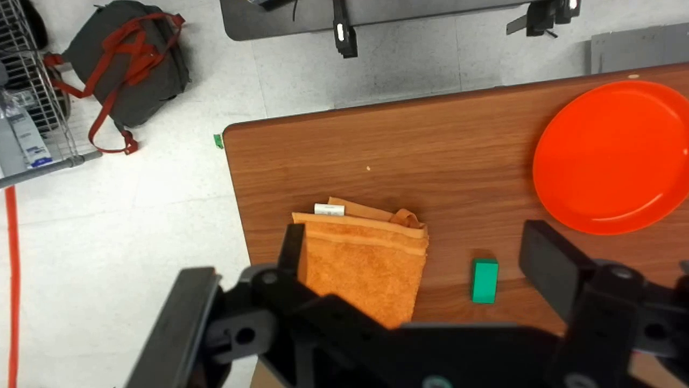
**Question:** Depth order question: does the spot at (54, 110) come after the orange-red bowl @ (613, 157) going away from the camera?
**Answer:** Yes.

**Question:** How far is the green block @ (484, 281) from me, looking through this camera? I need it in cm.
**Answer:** 53.2 cm.

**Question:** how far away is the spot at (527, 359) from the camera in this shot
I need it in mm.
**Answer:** 86 mm.

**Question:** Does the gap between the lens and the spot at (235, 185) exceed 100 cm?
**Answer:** No.

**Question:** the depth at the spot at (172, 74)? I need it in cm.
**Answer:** 118.1 cm.

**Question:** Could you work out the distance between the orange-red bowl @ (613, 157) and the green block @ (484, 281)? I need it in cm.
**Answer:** 21.9 cm.

